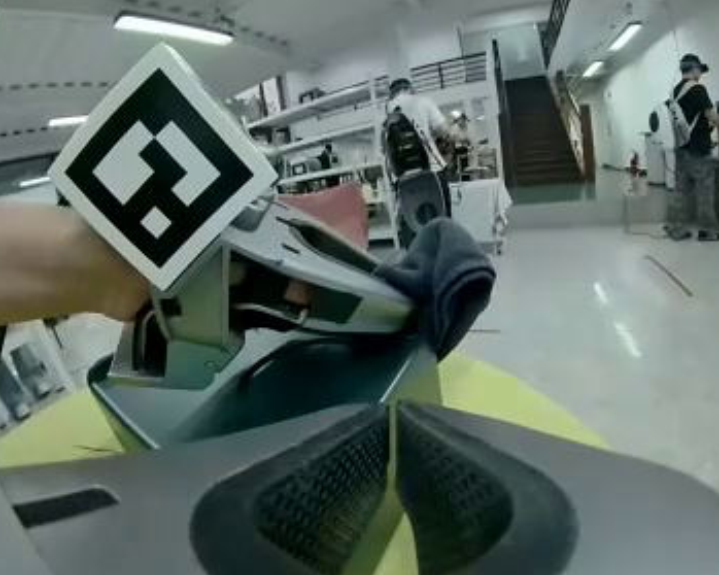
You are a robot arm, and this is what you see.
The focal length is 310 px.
Operator: Work out how far the cloth @ (454,275) is from the camera's viewpoint. (in cm) Roughly is fine.
Robot: 19cm
Operator: Checking: how far is the box @ (260,388) from my camera right now in cm? Roughly is fine.
Robot: 19cm
Operator: Can you tell how far the spot at (658,246) is from the camera in cm? Roughly is fine.
Robot: 201cm
Operator: I want to know how far the spot at (297,42) is from the camera. (in cm) Roughly is fine.
Robot: 352cm
Operator: What is the distance between the camera and the spot at (454,1) in cm? Roughly is fine.
Robot: 259cm
